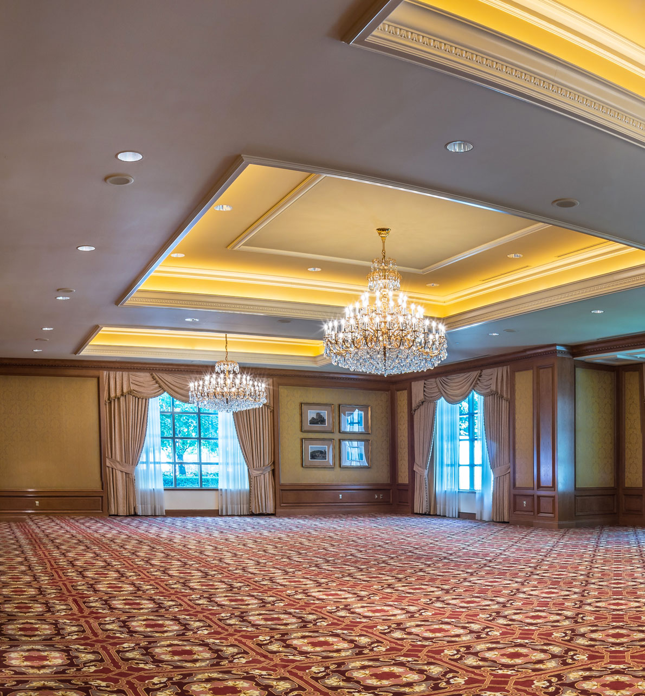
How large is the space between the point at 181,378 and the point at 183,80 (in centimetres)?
1102

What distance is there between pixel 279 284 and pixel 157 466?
5.67 meters

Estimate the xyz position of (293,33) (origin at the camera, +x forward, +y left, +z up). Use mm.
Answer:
(3188, 128, 1390)

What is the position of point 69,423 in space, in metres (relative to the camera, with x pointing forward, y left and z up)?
(13.52, 4.74, -1.41)

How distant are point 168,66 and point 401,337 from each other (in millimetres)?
4635

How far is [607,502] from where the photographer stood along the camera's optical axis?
1216cm

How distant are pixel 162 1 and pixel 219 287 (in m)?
6.71

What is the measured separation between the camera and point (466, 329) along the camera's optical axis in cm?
1058

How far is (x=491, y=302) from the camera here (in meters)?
9.92

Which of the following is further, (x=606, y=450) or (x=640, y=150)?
(x=606, y=450)

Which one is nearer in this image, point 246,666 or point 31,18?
point 31,18

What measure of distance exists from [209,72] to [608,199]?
125 inches

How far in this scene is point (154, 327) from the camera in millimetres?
10664

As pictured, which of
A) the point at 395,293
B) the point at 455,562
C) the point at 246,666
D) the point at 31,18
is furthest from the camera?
the point at 395,293

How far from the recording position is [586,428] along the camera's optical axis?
1199 centimetres

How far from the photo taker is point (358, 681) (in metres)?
3.43

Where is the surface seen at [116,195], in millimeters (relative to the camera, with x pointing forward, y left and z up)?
(5207, 1488, 1101)

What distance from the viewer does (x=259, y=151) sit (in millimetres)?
4383

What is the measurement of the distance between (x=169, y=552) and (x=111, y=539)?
5.58 feet

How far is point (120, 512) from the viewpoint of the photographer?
1351 cm

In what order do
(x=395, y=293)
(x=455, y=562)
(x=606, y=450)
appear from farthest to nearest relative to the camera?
(x=606, y=450), (x=395, y=293), (x=455, y=562)

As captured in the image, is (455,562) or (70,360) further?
(70,360)

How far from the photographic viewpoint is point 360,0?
9.77ft
